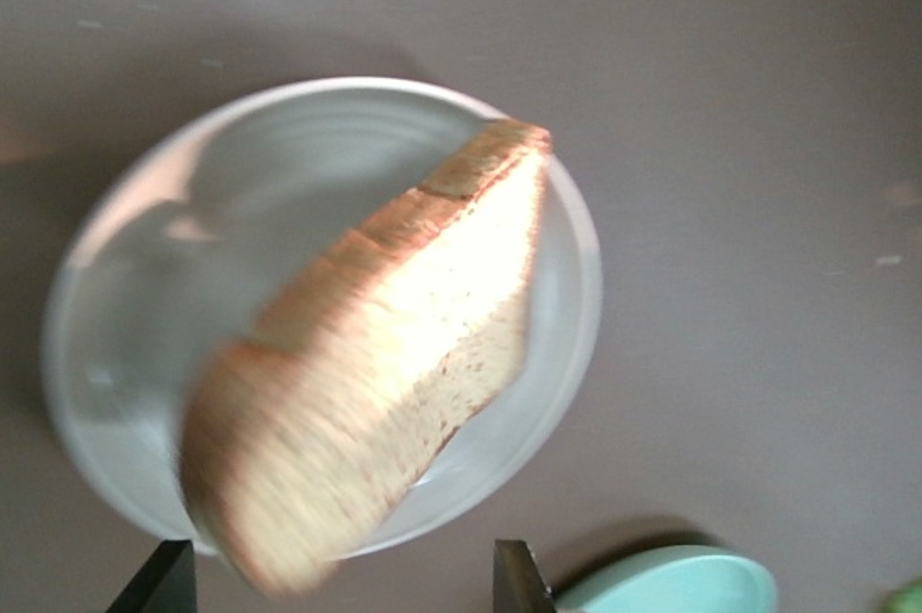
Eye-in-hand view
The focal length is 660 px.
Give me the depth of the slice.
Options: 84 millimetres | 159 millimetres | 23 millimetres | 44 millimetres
159 millimetres
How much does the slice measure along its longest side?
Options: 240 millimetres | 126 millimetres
126 millimetres
